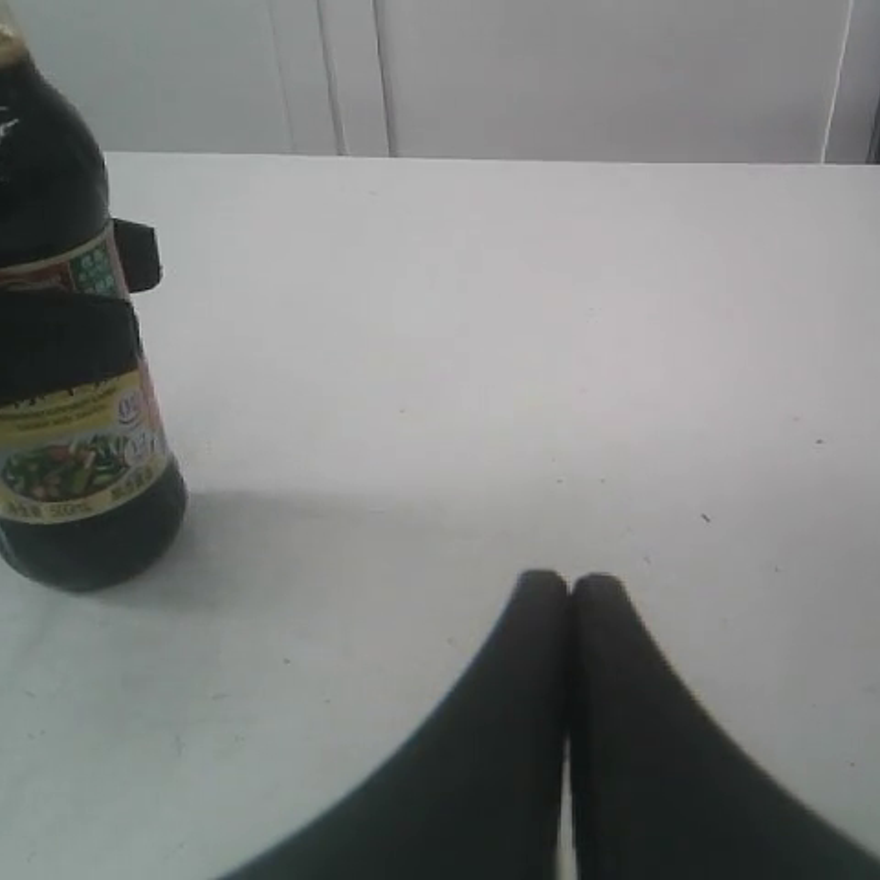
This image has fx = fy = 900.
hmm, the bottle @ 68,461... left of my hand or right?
I'm going with left.
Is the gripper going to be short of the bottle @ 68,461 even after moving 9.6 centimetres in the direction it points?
yes
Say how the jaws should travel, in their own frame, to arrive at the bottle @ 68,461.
The gripper should go 16.4 centimetres left, 5.3 centimetres down and 17.7 centimetres forward.
